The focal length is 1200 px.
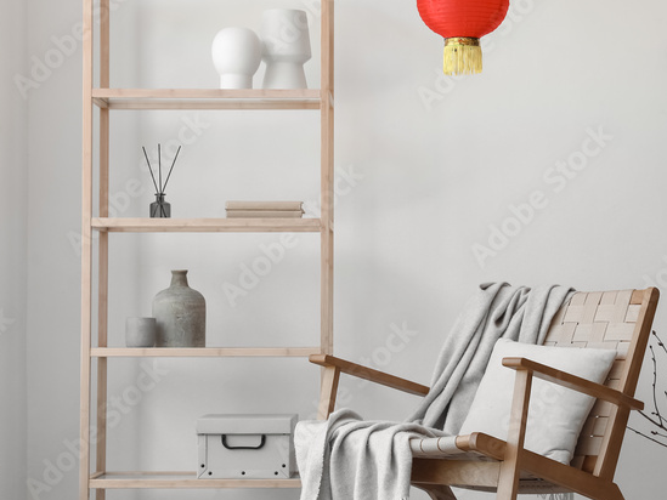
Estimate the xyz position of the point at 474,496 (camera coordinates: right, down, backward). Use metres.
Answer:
(0.44, 0.77, -3.72)

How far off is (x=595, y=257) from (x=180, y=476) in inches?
56.8

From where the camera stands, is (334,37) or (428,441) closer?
(428,441)

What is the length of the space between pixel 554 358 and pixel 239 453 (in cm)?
97

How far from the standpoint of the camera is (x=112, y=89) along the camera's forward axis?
3587 mm

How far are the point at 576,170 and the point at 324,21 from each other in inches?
36.9

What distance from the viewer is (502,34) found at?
150 inches

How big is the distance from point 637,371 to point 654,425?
0.74m

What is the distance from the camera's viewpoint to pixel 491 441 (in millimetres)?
2709

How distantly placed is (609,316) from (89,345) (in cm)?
150

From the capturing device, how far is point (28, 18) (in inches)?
154

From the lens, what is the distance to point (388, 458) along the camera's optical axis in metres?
2.84

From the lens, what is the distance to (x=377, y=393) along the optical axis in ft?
12.4

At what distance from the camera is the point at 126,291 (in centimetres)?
386

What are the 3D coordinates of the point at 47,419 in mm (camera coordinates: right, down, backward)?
(-897, 533, -3838)

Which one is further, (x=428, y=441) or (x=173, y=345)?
(x=173, y=345)

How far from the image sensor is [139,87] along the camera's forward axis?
3872 millimetres

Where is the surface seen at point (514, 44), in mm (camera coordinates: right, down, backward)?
(580, -660, -3803)

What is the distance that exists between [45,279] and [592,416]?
179 centimetres

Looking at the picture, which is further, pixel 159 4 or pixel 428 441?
pixel 159 4

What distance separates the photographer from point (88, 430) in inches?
140
